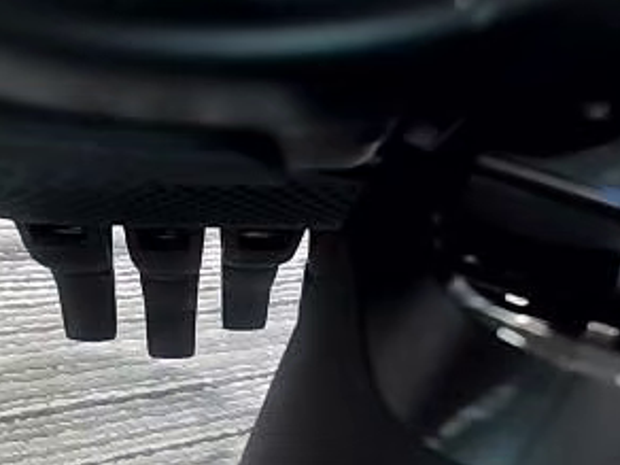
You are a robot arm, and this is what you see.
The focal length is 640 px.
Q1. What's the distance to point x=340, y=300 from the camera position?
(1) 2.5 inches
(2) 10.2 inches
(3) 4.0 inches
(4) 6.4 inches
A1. (1) 2.5 inches

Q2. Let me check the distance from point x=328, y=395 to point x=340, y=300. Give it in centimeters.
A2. 0.9 centimeters

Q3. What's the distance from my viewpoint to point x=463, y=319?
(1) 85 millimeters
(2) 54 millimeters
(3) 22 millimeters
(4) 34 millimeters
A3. (2) 54 millimeters

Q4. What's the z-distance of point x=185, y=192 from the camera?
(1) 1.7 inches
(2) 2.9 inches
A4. (2) 2.9 inches

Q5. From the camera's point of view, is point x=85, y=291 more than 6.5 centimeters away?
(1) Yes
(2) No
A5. (1) Yes

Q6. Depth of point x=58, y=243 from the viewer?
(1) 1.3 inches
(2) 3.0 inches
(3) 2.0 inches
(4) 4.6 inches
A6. (4) 4.6 inches

